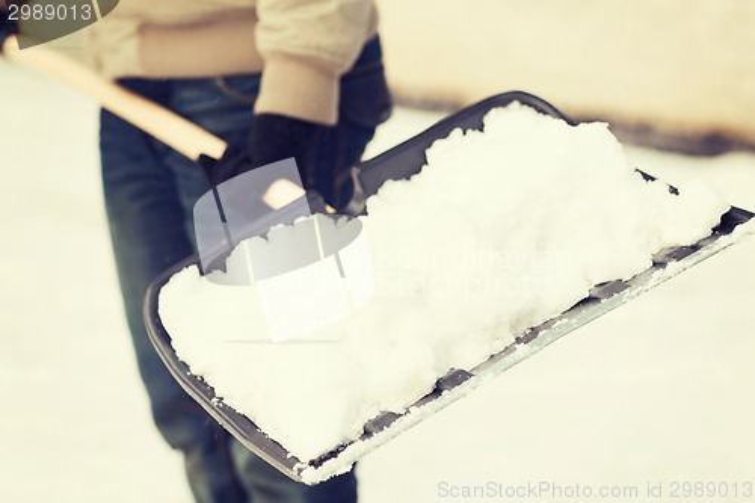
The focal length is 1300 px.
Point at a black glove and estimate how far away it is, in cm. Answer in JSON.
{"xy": [269, 148], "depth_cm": 153.5}
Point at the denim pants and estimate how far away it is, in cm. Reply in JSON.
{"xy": [168, 239], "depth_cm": 163.3}
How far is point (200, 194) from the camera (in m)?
1.600
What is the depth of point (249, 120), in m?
1.585
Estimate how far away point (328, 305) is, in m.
1.325
